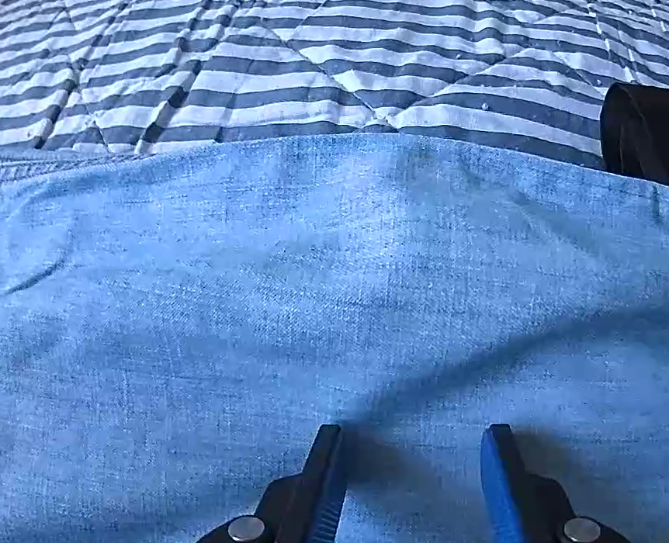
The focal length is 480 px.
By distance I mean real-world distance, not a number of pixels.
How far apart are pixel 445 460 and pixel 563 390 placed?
0.130 ft

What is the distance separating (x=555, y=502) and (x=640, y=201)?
10.3cm

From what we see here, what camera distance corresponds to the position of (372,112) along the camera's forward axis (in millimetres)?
192

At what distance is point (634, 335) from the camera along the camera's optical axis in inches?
4.88

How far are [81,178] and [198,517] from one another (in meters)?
0.12

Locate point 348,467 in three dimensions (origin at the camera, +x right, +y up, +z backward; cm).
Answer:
(0.3, -5.0, -11.7)

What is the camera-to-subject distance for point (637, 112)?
0.501 ft

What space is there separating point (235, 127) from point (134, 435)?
0.13 metres

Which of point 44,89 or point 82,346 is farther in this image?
point 44,89

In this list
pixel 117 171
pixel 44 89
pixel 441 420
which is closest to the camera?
pixel 441 420

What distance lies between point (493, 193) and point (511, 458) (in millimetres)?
80

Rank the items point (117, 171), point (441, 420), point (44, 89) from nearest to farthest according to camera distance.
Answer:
1. point (441, 420)
2. point (117, 171)
3. point (44, 89)

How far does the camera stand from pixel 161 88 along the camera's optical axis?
0.694 feet

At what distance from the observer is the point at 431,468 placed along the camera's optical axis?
0.384 feet

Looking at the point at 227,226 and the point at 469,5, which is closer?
the point at 227,226

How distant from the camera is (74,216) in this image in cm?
15.9

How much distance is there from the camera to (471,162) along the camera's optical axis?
0.14 metres

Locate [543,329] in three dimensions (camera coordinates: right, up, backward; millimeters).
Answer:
(58, -16, -124)

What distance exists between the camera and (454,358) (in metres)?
0.12

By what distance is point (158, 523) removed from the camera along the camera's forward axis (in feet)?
0.38

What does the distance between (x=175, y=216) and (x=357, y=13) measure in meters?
0.16

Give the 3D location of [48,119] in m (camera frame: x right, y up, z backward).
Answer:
(-0.153, 0.081, -0.213)
